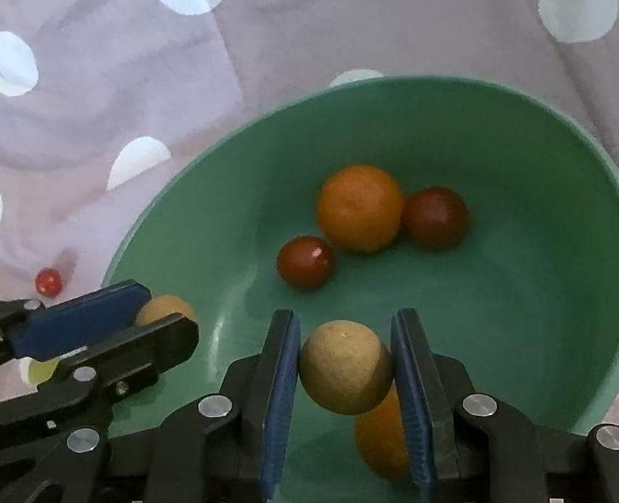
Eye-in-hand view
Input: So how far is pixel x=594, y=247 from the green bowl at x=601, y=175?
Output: Around 2.5 centimetres, point to point.
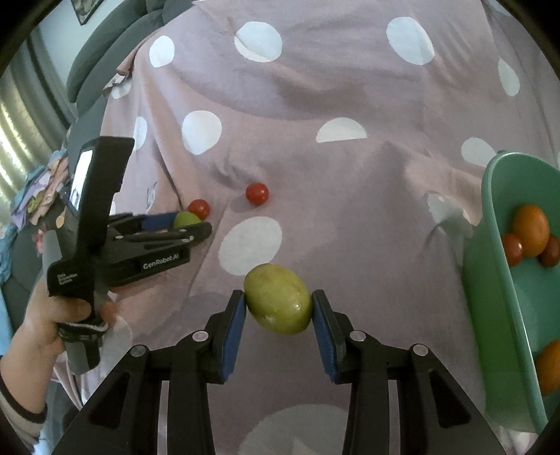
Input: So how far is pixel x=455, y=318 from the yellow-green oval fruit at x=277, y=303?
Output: Around 9.3 centimetres, point to point.
